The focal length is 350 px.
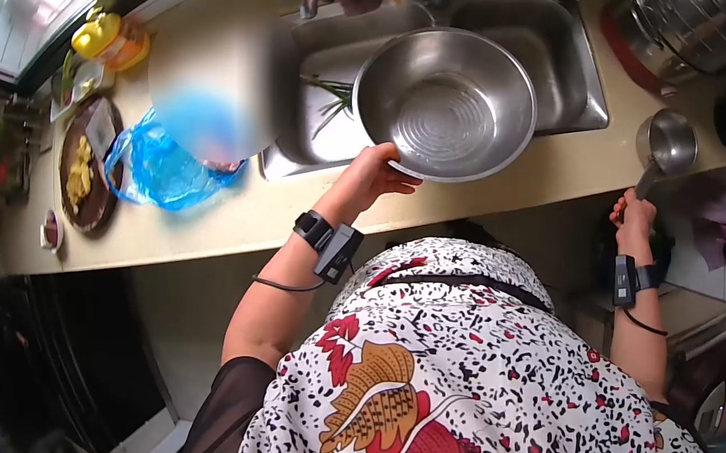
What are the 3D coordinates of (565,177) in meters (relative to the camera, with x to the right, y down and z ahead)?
(0.370, -0.088, 0.551)

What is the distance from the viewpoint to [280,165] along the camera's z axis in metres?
0.678

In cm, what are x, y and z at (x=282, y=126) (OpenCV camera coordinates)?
(-19.2, -21.9, 74.6)

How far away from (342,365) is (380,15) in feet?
2.299

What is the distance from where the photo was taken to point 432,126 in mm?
547

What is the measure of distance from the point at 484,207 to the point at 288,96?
0.497 metres

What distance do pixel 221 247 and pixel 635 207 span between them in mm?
761

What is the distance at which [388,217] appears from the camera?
2.044 feet

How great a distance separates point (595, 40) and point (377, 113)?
0.498 m

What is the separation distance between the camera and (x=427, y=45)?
45.0cm

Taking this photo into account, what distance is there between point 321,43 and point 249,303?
653mm

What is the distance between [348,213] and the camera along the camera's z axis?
0.437 meters

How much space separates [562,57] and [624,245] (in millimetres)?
492

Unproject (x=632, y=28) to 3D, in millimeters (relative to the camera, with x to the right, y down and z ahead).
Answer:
(523, -402, 445)

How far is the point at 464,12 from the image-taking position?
60.8cm

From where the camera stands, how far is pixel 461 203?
0.591m

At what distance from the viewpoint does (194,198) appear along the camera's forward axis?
2.193 feet

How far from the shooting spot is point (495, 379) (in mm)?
208
